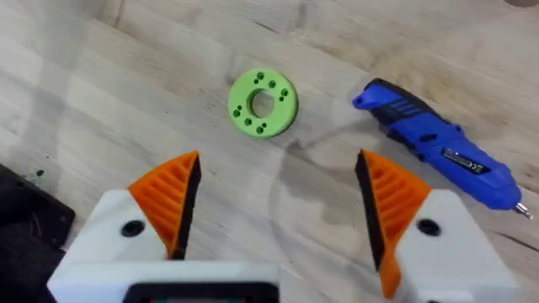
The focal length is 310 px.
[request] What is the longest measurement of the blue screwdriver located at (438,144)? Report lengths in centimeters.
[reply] ~20.0 cm
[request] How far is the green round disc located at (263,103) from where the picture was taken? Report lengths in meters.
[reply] ~0.413 m
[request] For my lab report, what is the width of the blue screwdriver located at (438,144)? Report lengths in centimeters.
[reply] ~4.9 cm
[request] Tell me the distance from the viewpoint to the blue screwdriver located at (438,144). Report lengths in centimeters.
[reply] ~33.2 cm
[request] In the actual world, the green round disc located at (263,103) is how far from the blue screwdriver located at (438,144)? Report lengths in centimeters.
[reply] ~21.5 cm
